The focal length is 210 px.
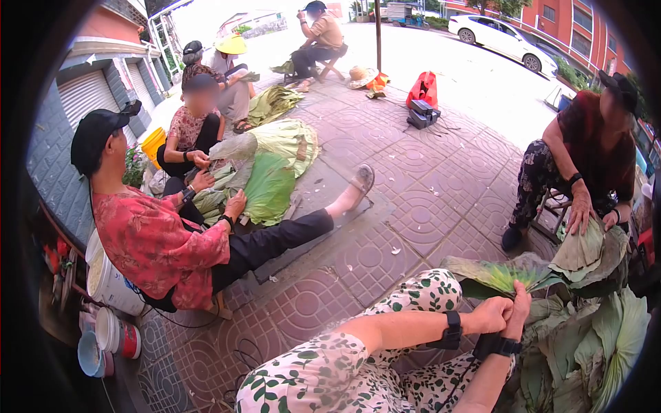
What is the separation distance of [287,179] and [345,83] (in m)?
1.83

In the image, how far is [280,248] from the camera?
0.76m

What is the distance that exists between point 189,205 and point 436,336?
1.09 metres

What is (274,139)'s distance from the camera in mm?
1120

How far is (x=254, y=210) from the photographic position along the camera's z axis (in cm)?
76.1

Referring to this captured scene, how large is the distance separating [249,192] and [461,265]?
82.4 centimetres

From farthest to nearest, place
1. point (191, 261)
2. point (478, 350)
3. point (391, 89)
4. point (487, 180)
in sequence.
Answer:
point (391, 89) > point (487, 180) > point (191, 261) > point (478, 350)

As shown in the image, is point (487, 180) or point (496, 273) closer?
point (496, 273)

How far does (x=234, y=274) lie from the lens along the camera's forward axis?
67.2cm

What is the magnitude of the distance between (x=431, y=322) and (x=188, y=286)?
0.67 metres

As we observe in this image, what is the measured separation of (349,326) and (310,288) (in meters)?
0.55

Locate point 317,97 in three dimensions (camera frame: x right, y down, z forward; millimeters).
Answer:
(-286, -1196, 1882)

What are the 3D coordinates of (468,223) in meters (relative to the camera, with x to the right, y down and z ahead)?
(0.605, 0.035, 0.927)

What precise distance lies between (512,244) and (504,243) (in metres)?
0.08

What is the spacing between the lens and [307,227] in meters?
0.81

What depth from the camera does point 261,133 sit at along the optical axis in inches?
44.16

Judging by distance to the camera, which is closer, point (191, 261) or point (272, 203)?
point (191, 261)

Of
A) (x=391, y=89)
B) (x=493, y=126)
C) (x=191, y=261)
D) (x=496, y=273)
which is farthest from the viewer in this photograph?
(x=391, y=89)

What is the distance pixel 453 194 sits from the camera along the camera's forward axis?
1.04m

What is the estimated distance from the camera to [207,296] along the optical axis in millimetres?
578

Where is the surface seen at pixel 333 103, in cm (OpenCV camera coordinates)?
(-12.0, -104.6, 176.8)

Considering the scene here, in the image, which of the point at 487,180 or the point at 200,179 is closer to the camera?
the point at 200,179

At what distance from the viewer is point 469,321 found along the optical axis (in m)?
0.30
